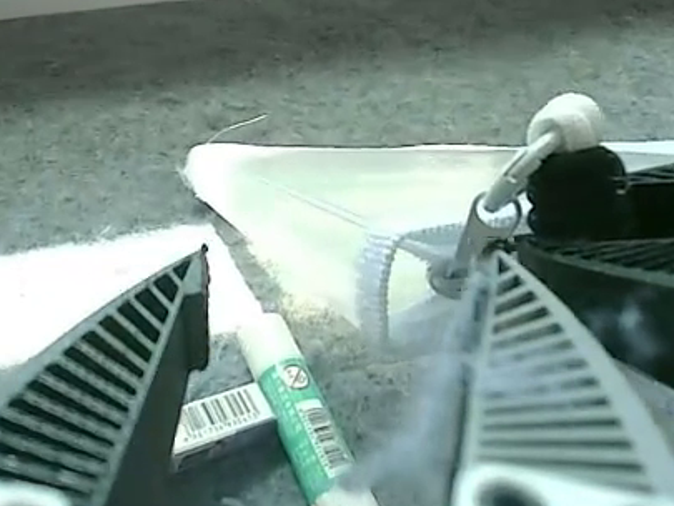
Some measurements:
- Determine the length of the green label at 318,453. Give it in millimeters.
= 45
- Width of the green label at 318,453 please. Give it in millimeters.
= 17
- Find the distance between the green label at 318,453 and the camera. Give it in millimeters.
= 241
